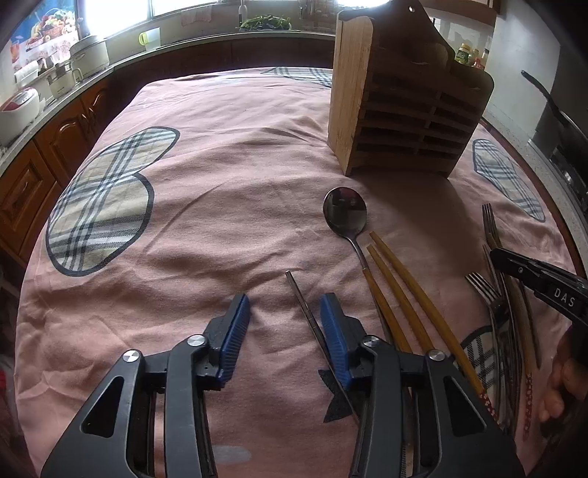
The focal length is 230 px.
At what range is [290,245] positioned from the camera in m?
0.144

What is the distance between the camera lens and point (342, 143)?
18.3 centimetres

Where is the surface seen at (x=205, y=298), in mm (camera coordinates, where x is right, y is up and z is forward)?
(-44, -32, 121)

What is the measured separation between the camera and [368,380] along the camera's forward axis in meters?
0.065

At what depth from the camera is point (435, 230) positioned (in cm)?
15.9

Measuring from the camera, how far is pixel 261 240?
145 mm

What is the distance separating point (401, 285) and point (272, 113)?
0.777ft

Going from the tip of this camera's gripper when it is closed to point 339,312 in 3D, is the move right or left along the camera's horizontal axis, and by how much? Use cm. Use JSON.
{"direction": "right", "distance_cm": 2.6}

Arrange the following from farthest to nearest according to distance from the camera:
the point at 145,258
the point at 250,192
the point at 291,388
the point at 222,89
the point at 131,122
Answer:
the point at 222,89, the point at 131,122, the point at 250,192, the point at 145,258, the point at 291,388

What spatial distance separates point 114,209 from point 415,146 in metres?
0.273

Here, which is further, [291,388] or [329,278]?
[329,278]

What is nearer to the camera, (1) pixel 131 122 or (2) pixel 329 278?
(2) pixel 329 278

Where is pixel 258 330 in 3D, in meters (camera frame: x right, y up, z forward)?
(-0.013, -0.047, 0.112)

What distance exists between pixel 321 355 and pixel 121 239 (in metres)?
0.157

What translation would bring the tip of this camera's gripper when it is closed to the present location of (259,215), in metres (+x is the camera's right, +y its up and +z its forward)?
(-0.016, 0.053, 0.026)

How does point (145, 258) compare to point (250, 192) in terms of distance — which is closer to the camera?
point (145, 258)

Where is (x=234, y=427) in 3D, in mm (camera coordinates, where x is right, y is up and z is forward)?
(-24, -92, 83)

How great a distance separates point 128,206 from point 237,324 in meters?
0.142

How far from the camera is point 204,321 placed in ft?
0.371

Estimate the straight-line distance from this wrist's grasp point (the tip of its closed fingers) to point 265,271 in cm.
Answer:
2.0

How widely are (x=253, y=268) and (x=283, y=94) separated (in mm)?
283

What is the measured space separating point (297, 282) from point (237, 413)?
0.081 metres

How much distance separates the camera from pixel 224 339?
0.080 metres

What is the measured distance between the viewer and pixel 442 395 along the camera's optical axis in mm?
46

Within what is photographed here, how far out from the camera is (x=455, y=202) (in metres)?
0.181

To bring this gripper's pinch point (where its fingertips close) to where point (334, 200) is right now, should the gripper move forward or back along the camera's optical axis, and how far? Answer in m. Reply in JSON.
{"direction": "forward", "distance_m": 0.024}

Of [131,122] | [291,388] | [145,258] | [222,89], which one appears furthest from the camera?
[222,89]
